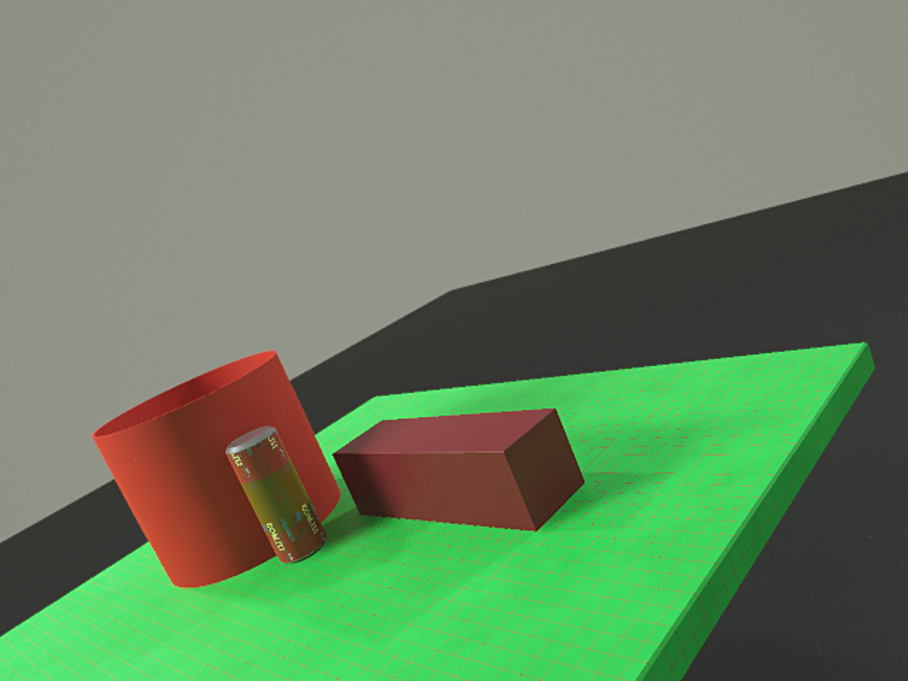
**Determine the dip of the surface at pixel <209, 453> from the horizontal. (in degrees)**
90

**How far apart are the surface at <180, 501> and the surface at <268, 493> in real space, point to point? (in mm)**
105

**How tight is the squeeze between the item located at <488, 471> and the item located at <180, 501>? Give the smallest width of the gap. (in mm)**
52

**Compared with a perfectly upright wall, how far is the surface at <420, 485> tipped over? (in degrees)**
0

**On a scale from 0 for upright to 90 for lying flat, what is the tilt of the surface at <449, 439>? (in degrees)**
90

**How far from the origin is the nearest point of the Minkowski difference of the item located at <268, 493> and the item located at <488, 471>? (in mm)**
43

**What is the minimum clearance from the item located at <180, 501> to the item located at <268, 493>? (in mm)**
5

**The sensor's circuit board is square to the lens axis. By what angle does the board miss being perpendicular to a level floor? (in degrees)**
11

